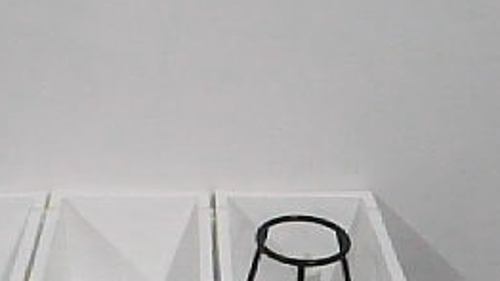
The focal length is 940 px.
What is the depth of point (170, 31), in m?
0.854
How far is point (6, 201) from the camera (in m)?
0.906
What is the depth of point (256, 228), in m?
0.914
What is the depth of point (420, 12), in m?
0.844
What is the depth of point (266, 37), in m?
0.854
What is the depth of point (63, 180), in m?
0.911
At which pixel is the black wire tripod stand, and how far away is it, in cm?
(262, 253), 91.9 cm
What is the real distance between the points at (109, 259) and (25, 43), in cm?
23.0
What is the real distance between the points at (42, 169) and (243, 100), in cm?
20.4
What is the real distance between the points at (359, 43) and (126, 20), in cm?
21.3
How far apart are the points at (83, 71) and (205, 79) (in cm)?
11.3
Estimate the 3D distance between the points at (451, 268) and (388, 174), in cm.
12.6
